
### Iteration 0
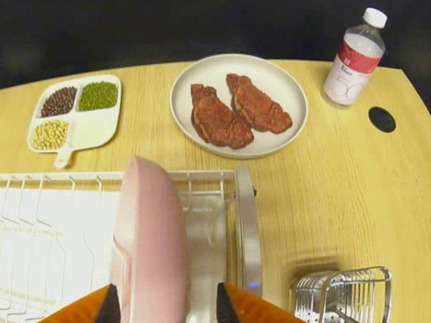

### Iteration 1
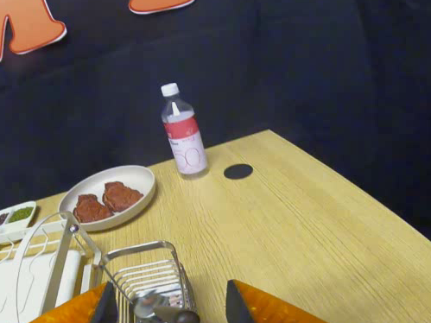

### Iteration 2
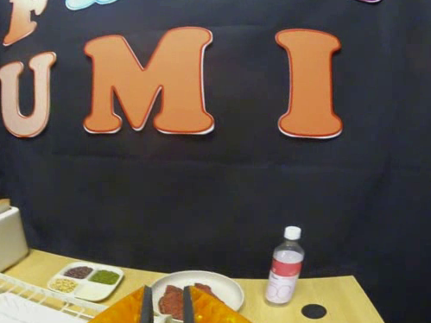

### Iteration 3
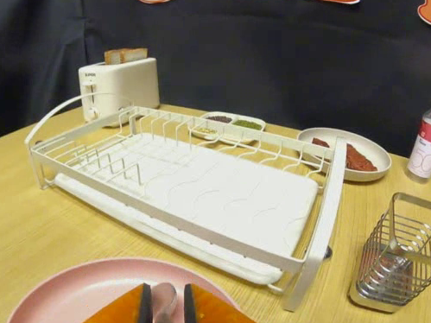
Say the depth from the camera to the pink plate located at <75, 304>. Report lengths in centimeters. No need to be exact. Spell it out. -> nineteen centimetres
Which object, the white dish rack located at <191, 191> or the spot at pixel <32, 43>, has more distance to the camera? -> the spot at pixel <32, 43>
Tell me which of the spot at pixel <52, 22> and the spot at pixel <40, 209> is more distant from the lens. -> the spot at pixel <52, 22>
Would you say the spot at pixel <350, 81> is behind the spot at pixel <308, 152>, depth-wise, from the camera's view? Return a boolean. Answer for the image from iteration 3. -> true
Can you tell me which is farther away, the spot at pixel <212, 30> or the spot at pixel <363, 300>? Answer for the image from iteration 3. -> the spot at pixel <212, 30>
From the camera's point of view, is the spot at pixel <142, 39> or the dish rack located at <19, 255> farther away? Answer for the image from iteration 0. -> the spot at pixel <142, 39>
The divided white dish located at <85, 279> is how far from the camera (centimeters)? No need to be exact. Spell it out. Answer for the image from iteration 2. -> fifty-two centimetres
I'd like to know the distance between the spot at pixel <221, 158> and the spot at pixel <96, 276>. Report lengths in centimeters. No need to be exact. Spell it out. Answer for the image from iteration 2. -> forty-two centimetres
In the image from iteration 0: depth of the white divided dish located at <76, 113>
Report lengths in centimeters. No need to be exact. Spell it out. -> thirty-nine centimetres
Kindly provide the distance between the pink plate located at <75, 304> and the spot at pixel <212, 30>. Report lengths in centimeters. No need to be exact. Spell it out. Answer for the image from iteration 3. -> seventy-eight centimetres
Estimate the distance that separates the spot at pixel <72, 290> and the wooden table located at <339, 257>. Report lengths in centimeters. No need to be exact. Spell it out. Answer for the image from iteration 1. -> thirty centimetres
